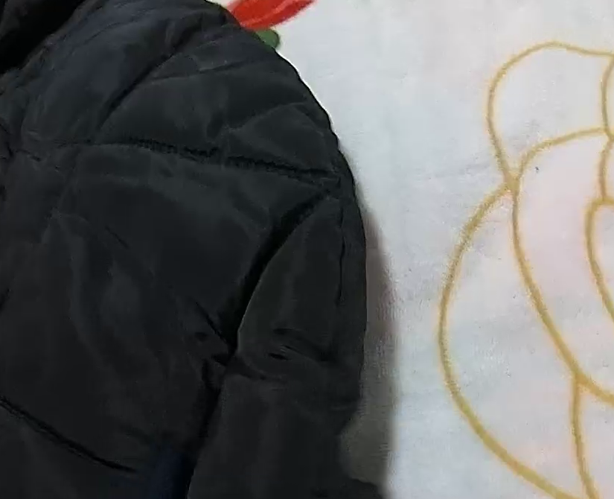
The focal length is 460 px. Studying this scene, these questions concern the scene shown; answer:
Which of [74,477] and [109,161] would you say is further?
[109,161]

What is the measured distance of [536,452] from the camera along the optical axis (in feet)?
0.314

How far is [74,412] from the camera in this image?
102mm

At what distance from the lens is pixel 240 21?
21.5cm

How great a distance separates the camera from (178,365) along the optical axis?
0.330 feet

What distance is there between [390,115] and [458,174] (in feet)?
0.115

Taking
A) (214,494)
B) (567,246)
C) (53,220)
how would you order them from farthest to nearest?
1. (53,220)
2. (567,246)
3. (214,494)

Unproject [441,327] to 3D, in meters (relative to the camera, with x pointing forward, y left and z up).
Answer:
(0.119, -0.037, -0.020)

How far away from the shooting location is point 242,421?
0.088 meters

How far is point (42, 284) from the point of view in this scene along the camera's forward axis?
0.128m

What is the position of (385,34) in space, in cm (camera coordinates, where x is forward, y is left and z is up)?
(17.7, -3.5, 9.1)

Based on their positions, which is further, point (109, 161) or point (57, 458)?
point (109, 161)

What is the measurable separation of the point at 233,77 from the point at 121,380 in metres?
0.101

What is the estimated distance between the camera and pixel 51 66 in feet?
0.645

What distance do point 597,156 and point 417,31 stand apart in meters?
0.089

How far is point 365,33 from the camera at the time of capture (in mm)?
181

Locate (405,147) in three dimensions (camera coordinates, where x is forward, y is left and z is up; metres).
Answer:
(0.147, -0.033, 0.034)

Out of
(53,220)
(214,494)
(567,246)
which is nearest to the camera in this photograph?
(214,494)

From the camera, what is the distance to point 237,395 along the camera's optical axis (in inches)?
3.57

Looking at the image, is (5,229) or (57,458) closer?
(57,458)

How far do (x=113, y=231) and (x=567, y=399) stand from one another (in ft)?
0.434

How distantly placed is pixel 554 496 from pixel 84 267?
0.143m

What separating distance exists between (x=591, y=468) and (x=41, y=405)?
0.148m
